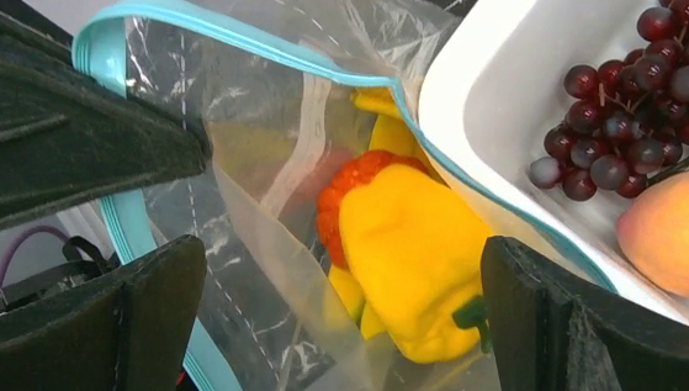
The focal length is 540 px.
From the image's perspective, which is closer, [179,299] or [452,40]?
[179,299]

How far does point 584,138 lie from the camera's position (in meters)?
0.312

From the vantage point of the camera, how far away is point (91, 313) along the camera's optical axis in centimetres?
9.0

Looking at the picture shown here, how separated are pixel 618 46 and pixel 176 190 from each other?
11.91 inches

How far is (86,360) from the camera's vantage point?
8.8cm

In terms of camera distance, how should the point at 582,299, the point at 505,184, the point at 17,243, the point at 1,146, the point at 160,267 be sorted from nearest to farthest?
the point at 582,299 < the point at 160,267 < the point at 1,146 < the point at 505,184 < the point at 17,243

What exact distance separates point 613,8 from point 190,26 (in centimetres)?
27.2

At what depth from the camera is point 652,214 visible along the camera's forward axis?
278mm

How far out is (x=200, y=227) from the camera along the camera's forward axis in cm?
17.6

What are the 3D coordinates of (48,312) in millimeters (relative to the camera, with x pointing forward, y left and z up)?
(91, 49, -19)

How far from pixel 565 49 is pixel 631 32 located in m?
0.077

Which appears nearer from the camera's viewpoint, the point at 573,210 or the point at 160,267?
the point at 160,267

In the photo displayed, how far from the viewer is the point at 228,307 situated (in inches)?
7.51

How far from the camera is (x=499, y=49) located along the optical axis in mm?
246

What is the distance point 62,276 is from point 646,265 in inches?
15.22

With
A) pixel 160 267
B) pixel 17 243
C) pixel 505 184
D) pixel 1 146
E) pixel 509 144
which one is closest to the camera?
pixel 160 267

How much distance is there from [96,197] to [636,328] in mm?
135

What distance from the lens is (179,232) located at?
0.175 m

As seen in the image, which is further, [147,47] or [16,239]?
[16,239]

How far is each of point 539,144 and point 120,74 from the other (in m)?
0.272

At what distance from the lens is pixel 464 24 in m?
0.253

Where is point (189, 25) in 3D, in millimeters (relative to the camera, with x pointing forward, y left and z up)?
(127, 37, 40)

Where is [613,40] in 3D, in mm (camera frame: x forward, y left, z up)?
(335, -175, 101)
